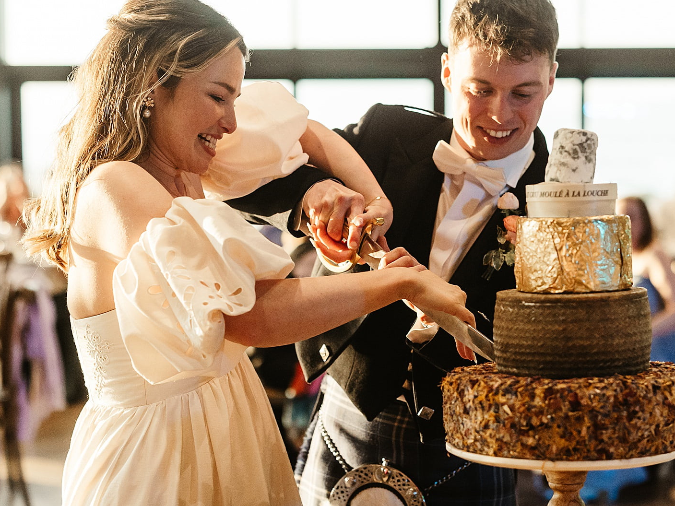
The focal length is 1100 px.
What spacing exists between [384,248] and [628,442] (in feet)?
1.83

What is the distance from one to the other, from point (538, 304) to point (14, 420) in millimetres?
4440

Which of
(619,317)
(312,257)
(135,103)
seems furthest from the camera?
(312,257)

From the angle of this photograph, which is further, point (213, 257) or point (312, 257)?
point (312, 257)

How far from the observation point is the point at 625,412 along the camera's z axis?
3.93 feet

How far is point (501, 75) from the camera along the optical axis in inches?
66.3

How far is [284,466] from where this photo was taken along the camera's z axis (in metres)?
1.71

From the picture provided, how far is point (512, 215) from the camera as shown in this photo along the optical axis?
1.77 meters

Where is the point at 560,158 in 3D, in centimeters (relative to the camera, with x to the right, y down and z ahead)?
(26, -11, 129)

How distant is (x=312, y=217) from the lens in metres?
1.71

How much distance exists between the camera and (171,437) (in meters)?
1.57

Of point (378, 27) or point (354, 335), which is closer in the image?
point (354, 335)

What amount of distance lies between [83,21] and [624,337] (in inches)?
384

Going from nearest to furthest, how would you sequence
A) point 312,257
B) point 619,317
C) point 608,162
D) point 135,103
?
point 619,317, point 135,103, point 312,257, point 608,162

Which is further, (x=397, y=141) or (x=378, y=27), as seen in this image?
(x=378, y=27)

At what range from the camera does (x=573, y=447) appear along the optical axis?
120cm

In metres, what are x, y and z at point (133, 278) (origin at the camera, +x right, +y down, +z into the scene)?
(-0.25, 0.03, 1.38)

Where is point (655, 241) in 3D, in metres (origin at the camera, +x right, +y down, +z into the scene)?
(1.53, -0.05, 5.21)

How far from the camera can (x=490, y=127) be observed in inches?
69.4

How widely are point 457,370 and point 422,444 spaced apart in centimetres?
52

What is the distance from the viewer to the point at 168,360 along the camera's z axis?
1.40m

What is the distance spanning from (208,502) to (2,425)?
4062 millimetres

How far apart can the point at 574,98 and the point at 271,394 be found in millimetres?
6034
